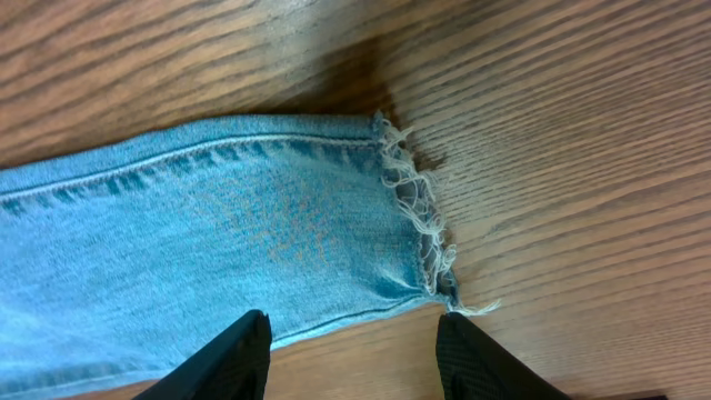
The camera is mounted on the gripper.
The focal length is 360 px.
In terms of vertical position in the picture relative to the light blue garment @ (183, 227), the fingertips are further down.
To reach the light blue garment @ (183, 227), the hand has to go left.
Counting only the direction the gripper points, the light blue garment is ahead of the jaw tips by 3 inches.
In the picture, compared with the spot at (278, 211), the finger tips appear lower.
